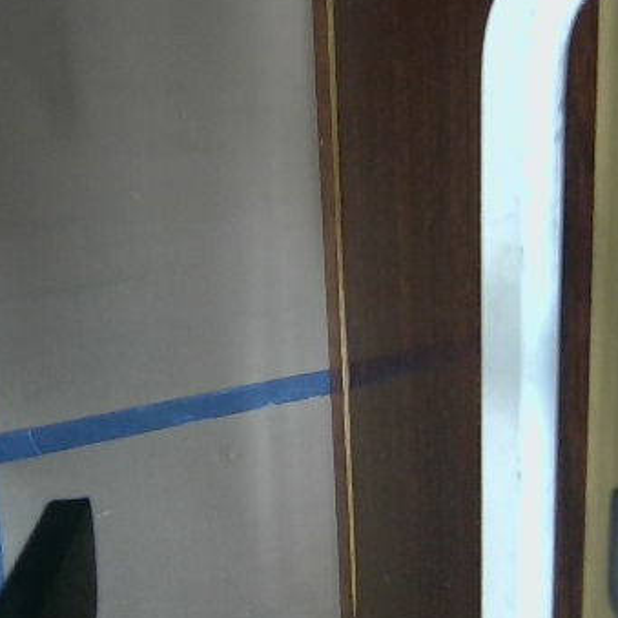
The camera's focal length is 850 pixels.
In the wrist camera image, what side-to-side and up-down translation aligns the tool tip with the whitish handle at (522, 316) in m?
Right: 0.028 meters / up: 0.042 meters.
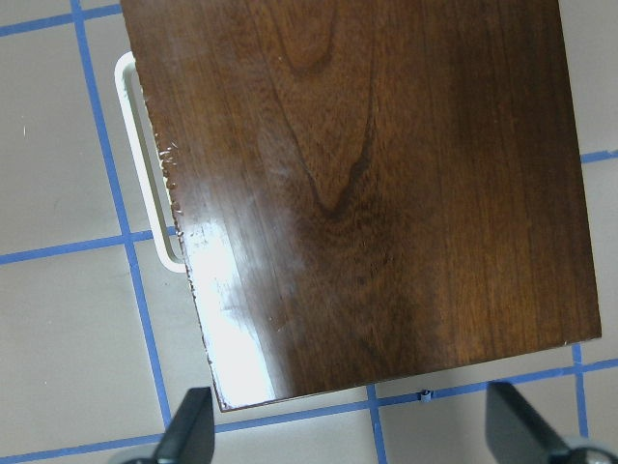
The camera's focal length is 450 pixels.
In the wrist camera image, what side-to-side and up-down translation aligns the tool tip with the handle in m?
Left: 0.140 meters / up: 0.089 meters.
